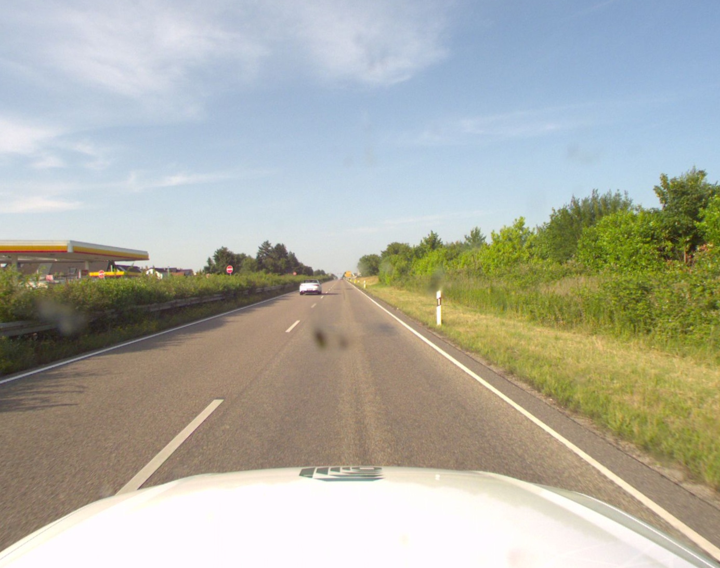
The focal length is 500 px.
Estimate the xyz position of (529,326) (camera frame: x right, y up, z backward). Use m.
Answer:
(5.07, -1.27, -15.58)

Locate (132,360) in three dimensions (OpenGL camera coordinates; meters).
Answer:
(-4.38, -1.45, -9.44)

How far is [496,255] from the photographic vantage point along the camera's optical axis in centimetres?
4287

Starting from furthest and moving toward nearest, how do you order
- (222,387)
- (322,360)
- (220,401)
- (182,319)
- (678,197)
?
(678,197), (182,319), (322,360), (222,387), (220,401)

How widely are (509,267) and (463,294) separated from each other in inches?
521

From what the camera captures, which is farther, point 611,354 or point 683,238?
point 683,238

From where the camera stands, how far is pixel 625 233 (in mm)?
28963

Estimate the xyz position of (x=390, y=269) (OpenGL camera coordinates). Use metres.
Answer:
(4.07, 2.06, -72.88)

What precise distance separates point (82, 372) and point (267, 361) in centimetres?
313

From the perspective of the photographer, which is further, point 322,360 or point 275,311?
point 275,311

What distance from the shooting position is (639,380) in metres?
7.20

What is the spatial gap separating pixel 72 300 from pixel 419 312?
1256 centimetres

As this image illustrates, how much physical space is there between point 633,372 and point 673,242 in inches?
977

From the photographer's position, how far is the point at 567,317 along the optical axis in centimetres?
1581

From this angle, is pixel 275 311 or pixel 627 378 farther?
pixel 275 311

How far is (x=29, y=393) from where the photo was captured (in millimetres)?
6678

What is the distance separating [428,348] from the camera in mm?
10918

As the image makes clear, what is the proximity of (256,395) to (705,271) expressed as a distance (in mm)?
13576

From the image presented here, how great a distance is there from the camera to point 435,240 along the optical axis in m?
59.2

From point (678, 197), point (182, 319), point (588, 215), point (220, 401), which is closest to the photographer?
point (220, 401)

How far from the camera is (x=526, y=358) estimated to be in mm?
9436

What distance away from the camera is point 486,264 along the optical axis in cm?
4445

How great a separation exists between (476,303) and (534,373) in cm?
1911
